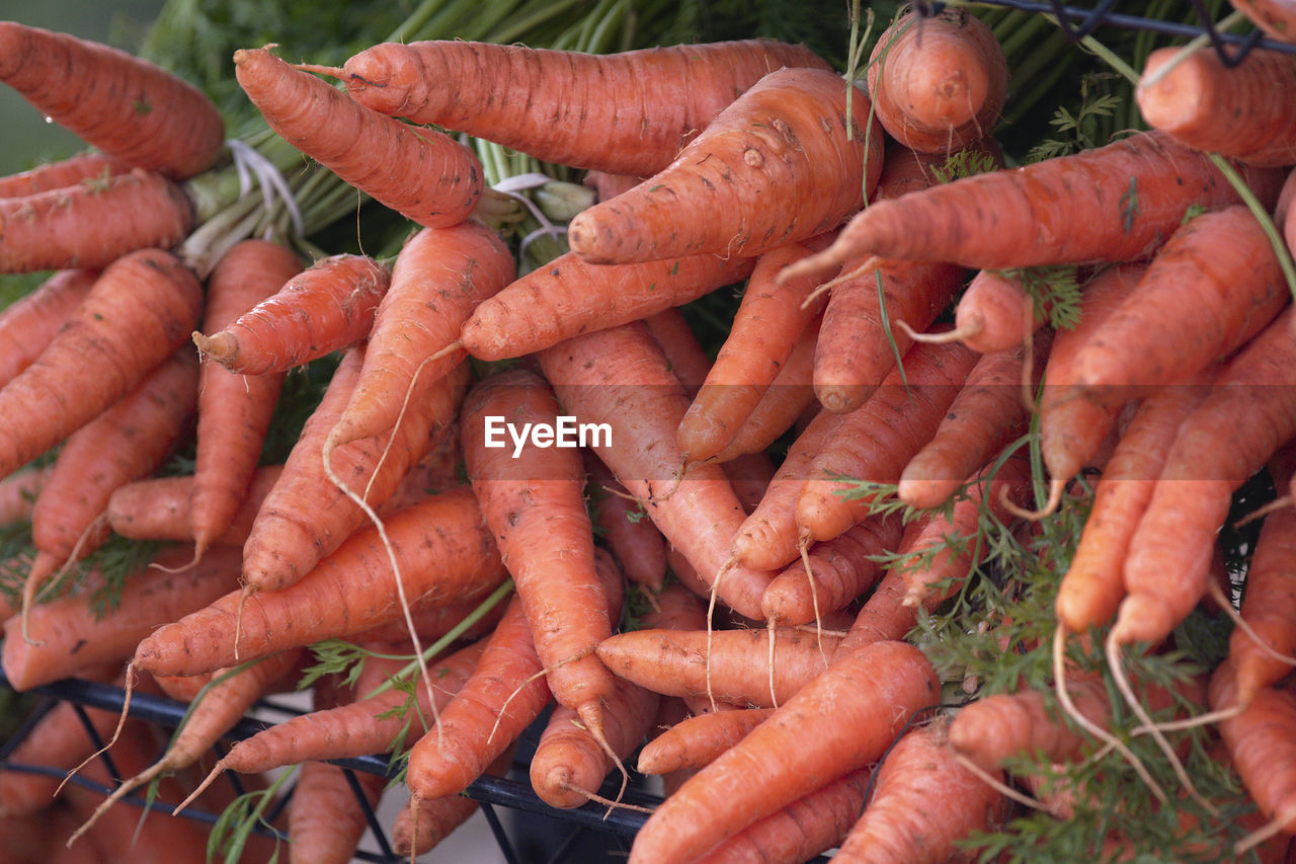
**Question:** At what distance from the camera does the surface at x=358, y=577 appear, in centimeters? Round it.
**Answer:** 43

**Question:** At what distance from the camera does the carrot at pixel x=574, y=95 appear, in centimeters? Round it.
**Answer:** 42

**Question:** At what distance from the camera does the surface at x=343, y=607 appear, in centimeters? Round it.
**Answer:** 43

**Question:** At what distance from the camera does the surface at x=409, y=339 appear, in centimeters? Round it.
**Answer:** 41

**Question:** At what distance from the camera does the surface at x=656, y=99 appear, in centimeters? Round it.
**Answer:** 43

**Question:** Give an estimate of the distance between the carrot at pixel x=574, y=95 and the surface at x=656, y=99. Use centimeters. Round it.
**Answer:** 3

